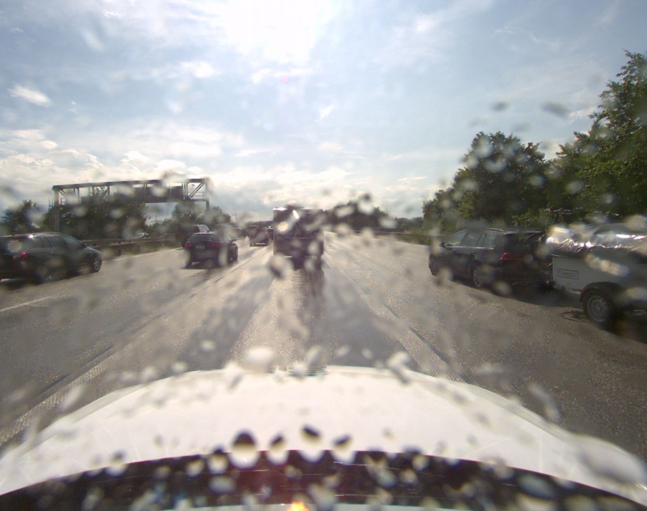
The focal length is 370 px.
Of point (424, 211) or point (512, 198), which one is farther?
point (424, 211)

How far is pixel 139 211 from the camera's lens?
7058 centimetres

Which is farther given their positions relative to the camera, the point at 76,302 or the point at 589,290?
the point at 76,302

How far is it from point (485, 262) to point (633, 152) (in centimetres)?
1366

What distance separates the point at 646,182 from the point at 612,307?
16.0 meters

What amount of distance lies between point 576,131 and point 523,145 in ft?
14.0

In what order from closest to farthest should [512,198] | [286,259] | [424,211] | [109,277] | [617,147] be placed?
1. [109,277]
2. [286,259]
3. [617,147]
4. [512,198]
5. [424,211]

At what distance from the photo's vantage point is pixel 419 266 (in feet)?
45.7

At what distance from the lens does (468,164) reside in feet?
98.7

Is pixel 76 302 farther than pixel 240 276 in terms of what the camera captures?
No

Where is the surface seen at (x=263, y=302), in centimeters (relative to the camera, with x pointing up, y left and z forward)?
(-92, 124, 760)

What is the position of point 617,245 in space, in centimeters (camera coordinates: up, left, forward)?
(16, -388, 535)

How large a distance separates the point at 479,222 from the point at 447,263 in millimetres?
20141

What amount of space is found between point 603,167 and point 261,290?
1845 cm

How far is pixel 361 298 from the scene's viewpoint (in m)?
7.93

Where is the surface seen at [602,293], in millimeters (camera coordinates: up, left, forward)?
(-511, -3912, 5733)

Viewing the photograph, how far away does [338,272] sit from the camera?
41.2 ft

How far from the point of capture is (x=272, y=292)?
8877 millimetres

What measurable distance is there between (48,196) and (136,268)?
41.9 metres

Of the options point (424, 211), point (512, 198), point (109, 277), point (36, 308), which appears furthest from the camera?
point (424, 211)

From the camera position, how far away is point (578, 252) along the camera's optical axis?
6.00 metres

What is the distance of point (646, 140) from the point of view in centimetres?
1677

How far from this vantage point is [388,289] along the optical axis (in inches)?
362
